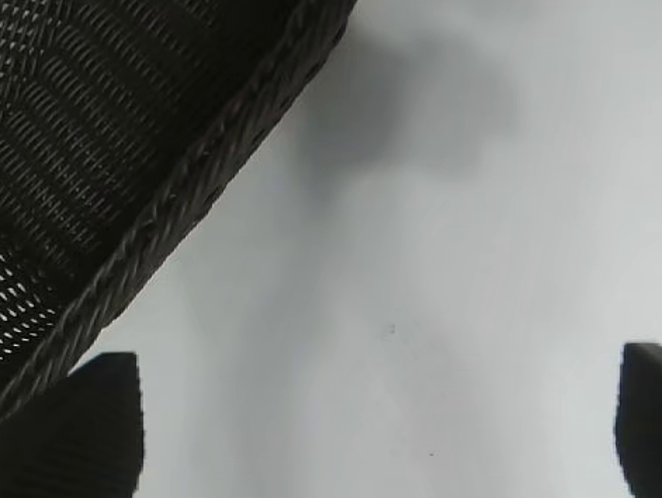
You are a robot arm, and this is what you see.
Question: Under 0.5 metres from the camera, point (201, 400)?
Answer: Yep.

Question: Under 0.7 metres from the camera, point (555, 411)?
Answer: Yep.

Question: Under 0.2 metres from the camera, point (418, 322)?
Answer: Nope.

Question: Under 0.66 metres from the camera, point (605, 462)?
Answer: Yep.

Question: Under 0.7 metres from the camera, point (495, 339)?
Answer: Yep.

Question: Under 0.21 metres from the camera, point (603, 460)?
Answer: Nope.

